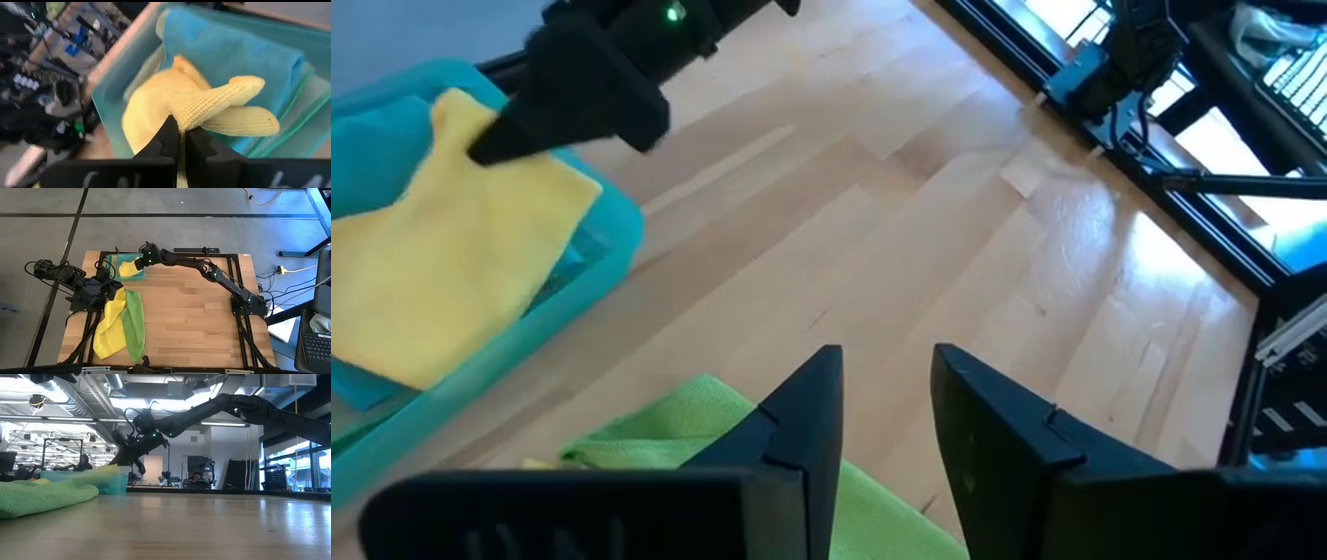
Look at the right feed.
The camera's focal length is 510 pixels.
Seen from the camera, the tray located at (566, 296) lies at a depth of 31.7 centimetres.
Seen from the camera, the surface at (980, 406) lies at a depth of 7.9 centimetres.
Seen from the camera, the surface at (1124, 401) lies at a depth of 51.5 centimetres.
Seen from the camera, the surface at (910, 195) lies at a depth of 53.3 centimetres.
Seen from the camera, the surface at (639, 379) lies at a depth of 35.6 centimetres.
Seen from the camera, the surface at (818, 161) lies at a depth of 50.7 centimetres.
